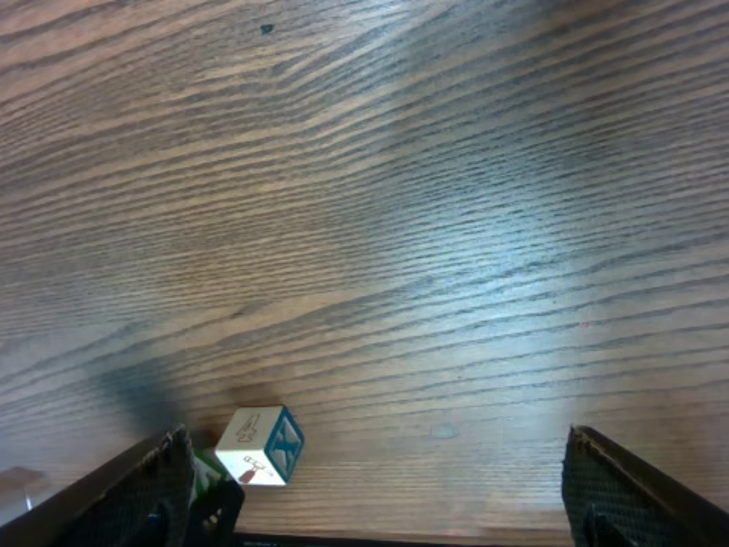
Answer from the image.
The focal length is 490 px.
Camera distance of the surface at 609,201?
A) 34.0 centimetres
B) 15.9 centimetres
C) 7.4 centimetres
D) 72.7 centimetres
B)
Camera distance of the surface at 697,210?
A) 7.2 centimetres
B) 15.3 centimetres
B)
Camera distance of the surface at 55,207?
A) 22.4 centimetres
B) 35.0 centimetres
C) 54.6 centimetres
A)
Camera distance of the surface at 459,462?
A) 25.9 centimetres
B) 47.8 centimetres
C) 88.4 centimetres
A)
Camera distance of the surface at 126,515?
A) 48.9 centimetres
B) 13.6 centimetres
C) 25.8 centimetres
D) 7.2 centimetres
D)
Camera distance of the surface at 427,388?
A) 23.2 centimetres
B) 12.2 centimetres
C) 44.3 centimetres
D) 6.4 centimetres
A)
